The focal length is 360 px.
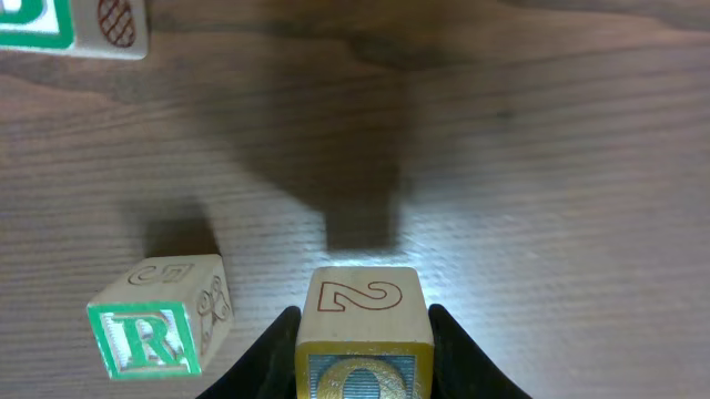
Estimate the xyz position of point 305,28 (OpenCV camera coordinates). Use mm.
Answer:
(-16, -53, 110)

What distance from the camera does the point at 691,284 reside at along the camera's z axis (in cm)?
13.3

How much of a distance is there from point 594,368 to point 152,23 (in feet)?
0.674

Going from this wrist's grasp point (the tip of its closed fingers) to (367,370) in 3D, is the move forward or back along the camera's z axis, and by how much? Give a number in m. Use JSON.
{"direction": "back", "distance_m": 0.022}

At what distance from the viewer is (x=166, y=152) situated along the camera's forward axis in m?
0.123

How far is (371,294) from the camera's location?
0.282ft

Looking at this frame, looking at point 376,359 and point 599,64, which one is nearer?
point 376,359

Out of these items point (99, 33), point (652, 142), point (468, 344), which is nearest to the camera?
point (468, 344)

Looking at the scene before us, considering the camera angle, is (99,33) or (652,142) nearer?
(99,33)

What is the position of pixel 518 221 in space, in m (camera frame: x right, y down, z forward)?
(0.057, 0.008, 0.127)

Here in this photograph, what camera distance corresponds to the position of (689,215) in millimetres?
125

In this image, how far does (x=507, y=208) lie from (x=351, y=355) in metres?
0.081

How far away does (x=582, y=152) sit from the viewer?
4.71 inches

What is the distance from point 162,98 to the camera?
0.117 m

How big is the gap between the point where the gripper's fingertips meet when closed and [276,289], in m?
0.052

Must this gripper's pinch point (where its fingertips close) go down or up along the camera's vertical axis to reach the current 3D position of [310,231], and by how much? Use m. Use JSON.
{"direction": "up", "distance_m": 0.022}

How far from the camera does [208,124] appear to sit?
120 mm

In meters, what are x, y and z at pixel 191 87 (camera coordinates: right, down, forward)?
(-0.054, -0.037, 0.116)

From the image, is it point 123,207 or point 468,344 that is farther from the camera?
point 123,207

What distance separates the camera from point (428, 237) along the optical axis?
130 mm

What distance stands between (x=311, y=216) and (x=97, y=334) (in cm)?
7.4

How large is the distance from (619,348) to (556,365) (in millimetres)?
25

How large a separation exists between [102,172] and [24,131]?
28 mm

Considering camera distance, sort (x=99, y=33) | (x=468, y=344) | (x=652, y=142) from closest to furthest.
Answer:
(x=468, y=344), (x=99, y=33), (x=652, y=142)

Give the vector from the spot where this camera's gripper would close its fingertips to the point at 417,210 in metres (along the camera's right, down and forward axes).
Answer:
(0.022, -0.030, 0.032)

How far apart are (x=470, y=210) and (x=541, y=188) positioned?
0.082ft

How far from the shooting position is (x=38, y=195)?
0.421 feet
